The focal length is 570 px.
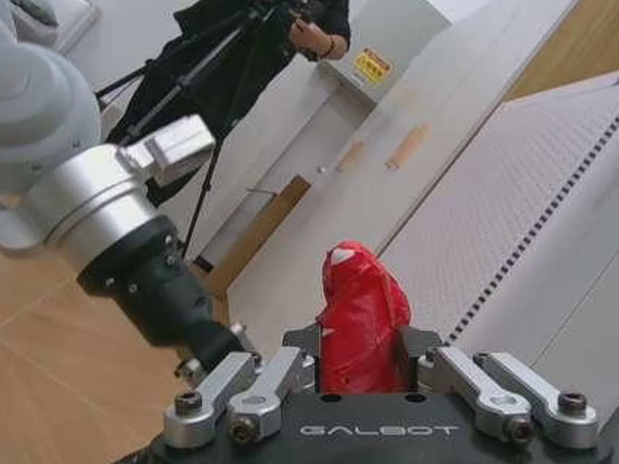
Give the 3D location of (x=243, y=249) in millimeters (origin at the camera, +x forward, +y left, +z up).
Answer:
(2963, 334, -90)

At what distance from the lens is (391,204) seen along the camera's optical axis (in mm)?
1521

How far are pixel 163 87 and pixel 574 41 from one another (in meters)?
1.471

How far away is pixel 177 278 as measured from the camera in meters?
0.349

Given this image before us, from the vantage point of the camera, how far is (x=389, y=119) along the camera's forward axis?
2.351m

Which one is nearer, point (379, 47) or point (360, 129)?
point (360, 129)

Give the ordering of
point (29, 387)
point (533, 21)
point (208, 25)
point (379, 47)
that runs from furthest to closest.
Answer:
point (379, 47)
point (208, 25)
point (533, 21)
point (29, 387)

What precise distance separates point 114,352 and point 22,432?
0.513 metres

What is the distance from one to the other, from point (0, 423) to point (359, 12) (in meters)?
2.980

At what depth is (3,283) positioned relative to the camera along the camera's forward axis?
1.289m

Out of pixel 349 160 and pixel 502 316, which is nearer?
pixel 502 316

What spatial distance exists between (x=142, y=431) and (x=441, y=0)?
10.703ft

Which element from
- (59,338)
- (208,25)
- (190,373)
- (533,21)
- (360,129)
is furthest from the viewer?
(360,129)

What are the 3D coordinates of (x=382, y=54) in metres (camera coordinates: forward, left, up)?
(3.350, -0.435, 1.050)

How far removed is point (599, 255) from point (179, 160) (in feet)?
2.282

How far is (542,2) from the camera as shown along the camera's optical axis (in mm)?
1628

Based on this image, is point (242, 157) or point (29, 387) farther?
point (242, 157)

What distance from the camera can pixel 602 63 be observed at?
1428mm

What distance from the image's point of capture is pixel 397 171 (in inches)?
66.93

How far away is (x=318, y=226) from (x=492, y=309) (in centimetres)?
132.6

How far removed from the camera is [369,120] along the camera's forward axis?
2.803 meters

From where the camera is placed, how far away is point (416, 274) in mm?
1095

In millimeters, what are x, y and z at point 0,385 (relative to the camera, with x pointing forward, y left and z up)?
(945, 496, -247)
